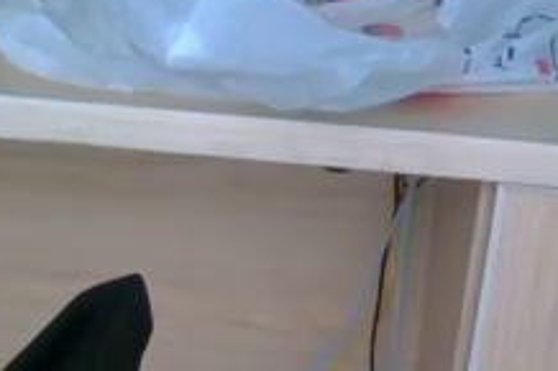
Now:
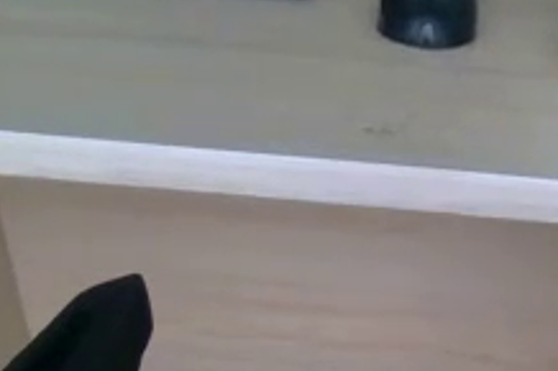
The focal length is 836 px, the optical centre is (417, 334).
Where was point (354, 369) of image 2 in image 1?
hidden
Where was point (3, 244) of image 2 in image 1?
out of view
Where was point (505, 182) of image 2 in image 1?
out of view
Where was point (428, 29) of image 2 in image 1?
out of view
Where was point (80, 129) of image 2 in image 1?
out of view
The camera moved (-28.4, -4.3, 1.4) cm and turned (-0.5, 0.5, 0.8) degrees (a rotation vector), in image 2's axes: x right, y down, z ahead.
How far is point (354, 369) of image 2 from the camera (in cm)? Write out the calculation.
In image 1: hidden, so can't triangulate
Depth by eye ≈ 93.6 cm
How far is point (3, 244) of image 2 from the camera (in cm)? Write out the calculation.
In image 1: out of view, so can't triangulate
Depth by eye ≈ 82.7 cm
